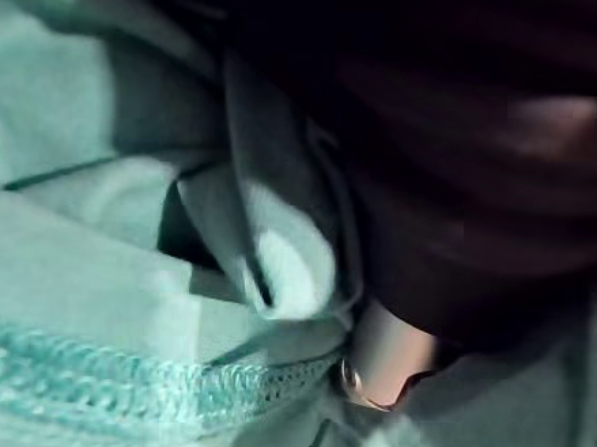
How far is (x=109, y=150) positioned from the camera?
0.078 m

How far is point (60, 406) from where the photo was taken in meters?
0.075

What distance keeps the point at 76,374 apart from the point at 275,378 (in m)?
0.035

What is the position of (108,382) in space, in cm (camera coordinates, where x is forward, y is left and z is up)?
(7.7, 3.4, -2.8)

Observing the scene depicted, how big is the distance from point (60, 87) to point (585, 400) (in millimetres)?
103

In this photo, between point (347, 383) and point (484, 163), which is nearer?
point (484, 163)

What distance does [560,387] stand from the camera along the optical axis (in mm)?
65

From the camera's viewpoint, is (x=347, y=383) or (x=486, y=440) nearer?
(x=486, y=440)

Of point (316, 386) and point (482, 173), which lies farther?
point (316, 386)

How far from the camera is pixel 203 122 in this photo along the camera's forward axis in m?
0.080

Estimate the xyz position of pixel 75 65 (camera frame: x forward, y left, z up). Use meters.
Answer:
(0.076, 0.037, 0.027)

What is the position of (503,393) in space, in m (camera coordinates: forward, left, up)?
(0.069, -0.036, -0.030)

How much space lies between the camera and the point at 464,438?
6.7 cm

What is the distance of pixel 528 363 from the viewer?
69 mm

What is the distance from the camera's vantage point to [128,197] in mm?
75

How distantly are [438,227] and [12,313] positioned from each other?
2.84 inches

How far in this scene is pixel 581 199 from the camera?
59 mm

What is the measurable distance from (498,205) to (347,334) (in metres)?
0.042

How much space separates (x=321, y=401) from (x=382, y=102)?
0.224ft

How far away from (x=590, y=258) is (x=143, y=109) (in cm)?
8.1

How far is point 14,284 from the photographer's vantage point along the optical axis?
2.92 inches
